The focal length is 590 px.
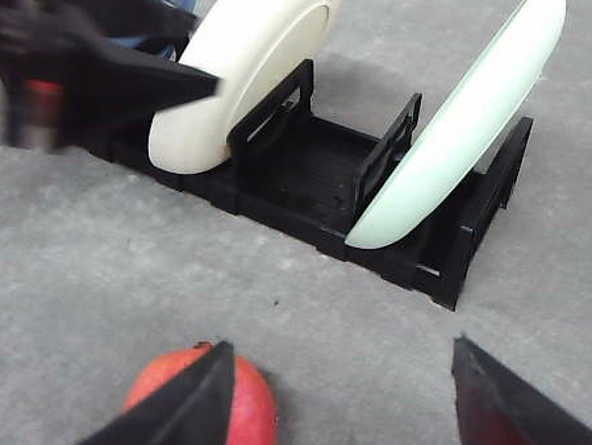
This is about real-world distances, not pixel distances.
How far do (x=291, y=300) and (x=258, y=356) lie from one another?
0.04 metres

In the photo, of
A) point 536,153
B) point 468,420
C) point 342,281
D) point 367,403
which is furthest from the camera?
point 536,153

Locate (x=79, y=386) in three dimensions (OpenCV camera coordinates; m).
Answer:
(-0.127, 0.097, 0.365)

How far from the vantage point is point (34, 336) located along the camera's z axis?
1.281 ft

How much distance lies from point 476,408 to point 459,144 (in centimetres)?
19.2

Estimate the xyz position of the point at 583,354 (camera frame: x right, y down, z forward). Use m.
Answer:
(0.177, 0.081, 0.356)

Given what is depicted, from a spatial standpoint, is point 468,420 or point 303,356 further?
point 303,356

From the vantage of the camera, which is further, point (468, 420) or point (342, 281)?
point (342, 281)

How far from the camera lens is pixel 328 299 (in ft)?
1.30

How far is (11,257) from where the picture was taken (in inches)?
17.11

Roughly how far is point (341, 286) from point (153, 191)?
171mm

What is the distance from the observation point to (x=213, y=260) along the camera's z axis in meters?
0.42

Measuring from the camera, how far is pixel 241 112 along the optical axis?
38.3 centimetres

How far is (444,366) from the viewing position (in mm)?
357

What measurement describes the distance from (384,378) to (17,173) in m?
0.33

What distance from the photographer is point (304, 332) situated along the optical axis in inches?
14.94

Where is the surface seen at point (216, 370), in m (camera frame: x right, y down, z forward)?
(-0.014, 0.027, 0.110)

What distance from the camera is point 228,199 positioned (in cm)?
44.3

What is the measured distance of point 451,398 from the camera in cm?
34.4

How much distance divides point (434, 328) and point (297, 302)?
91mm

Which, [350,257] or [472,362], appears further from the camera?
[350,257]

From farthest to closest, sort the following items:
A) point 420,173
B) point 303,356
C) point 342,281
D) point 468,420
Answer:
point 342,281 → point 303,356 → point 420,173 → point 468,420

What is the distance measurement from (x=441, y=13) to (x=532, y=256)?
0.33 metres
